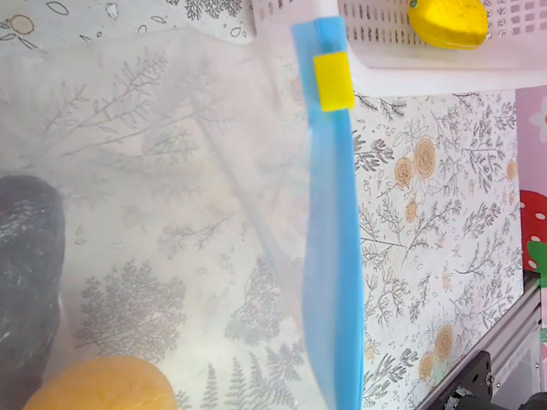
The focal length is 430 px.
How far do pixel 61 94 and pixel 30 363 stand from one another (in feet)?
0.399

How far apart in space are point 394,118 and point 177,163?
21.4 cm

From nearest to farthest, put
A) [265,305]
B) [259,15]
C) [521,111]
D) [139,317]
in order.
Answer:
1. [139,317]
2. [259,15]
3. [265,305]
4. [521,111]

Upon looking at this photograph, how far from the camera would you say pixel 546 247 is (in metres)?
0.628

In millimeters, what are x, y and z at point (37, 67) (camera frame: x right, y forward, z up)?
(-106, 231, 60)

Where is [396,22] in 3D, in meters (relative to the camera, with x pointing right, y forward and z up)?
(0.113, 0.383, 0.155)

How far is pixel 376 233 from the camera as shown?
0.386 metres

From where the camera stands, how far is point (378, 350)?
396 mm

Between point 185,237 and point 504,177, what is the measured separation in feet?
1.518

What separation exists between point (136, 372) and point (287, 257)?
12.9 centimetres

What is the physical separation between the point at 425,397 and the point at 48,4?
451 millimetres

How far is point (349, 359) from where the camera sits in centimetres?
9.3

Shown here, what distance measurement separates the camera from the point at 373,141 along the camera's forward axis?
0.376 meters

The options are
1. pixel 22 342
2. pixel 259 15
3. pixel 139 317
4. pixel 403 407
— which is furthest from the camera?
pixel 403 407

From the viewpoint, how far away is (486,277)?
0.530 meters

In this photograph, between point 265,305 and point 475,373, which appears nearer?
point 265,305

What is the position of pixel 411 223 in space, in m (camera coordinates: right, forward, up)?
(0.140, 0.419, -0.019)

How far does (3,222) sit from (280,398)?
8.12 inches

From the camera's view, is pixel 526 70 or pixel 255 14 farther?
pixel 526 70

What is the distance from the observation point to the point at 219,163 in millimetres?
289

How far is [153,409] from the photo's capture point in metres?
0.220

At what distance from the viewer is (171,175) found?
27.1 centimetres

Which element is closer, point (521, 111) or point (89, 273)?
point (89, 273)
